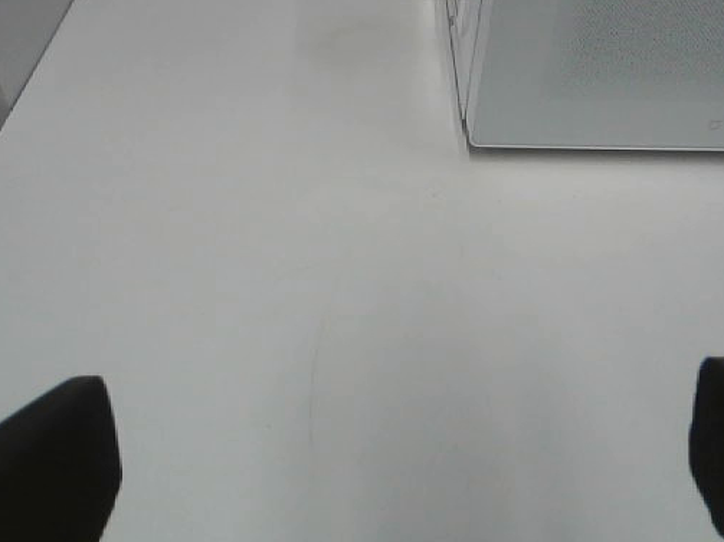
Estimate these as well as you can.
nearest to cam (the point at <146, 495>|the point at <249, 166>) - The point at <146, 495>
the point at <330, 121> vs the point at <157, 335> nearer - The point at <157, 335>
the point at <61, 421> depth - 4 inches
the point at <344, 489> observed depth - 15 inches
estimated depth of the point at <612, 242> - 19 inches
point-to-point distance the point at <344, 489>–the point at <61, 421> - 11 inches
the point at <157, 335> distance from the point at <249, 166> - 6 inches
